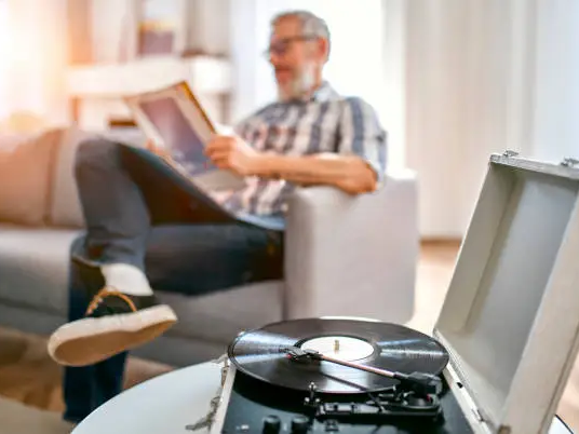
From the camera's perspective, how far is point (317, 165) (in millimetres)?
1573

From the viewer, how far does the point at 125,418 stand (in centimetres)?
82

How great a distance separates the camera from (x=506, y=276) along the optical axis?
0.81 m

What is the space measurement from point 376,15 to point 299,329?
3097mm

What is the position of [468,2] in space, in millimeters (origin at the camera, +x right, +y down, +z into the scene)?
(895, -1073, 3612)

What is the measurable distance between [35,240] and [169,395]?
3.96ft

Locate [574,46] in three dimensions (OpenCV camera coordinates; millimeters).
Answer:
(1330, -795, 3373)

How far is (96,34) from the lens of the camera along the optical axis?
4.49 meters

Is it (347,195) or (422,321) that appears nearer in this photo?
(347,195)

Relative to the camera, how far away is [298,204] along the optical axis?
146 cm

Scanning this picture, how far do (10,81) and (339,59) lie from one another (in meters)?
1.96

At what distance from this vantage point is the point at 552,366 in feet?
2.00

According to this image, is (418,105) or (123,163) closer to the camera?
(123,163)

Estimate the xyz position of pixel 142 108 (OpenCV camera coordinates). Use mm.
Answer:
(-351, -258, 1717)

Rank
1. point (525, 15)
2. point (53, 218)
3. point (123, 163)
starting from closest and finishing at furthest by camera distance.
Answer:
point (123, 163) → point (53, 218) → point (525, 15)

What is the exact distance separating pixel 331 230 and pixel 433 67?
8.00 ft

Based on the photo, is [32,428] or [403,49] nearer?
[32,428]

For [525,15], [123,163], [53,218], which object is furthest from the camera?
[525,15]

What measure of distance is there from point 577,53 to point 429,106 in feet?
2.46

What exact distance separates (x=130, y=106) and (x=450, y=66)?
93.0 inches

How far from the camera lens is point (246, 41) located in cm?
404

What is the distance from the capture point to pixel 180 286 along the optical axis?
157cm

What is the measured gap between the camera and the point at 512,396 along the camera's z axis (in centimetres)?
61
